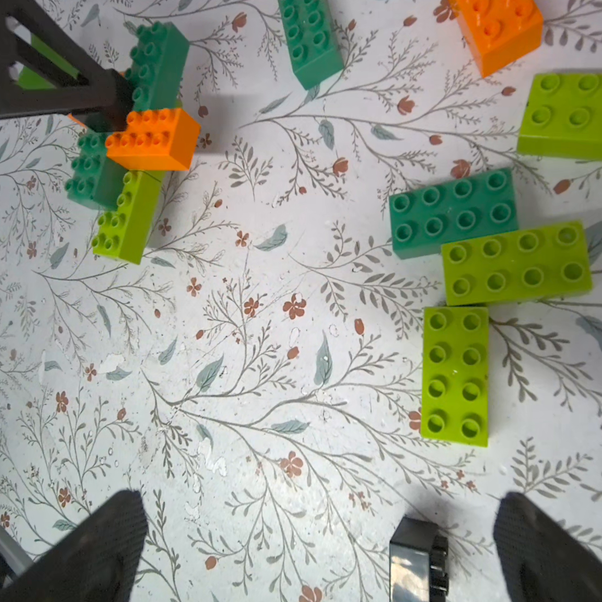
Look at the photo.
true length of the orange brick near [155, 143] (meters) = 0.07
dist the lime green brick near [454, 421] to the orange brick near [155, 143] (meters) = 0.24
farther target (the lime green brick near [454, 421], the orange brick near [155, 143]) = orange brick
